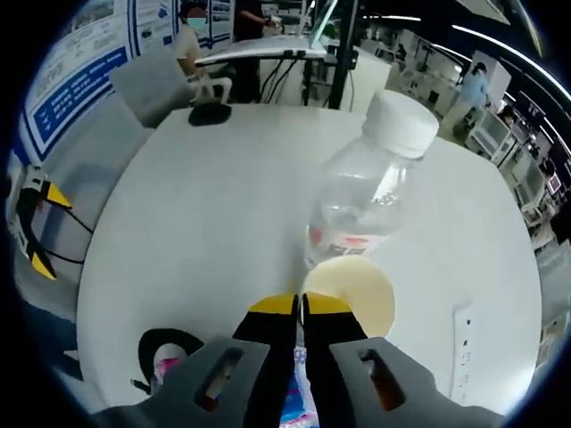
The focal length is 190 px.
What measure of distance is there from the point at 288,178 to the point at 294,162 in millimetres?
36

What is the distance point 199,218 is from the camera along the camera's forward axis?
0.22 meters

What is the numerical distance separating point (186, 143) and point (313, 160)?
0.796 feet

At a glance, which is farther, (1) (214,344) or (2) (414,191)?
(2) (414,191)

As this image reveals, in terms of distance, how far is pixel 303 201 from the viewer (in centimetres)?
24.7

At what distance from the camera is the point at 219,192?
0.24 meters

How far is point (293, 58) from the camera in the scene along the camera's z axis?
10.64 inches

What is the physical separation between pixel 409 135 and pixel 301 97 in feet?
5.98

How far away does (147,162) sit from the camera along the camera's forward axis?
0.27 metres

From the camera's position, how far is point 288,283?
0.19 meters

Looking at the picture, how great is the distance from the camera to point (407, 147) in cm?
6.5

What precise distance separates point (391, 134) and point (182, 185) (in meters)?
0.28

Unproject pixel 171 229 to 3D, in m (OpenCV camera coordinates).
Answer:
(-0.162, 0.028, 0.205)

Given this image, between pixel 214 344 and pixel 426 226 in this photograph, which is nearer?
pixel 214 344

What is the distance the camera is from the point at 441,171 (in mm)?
328

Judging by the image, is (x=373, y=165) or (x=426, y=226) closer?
(x=373, y=165)

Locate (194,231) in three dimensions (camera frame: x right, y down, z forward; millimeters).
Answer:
(-126, 29, 208)
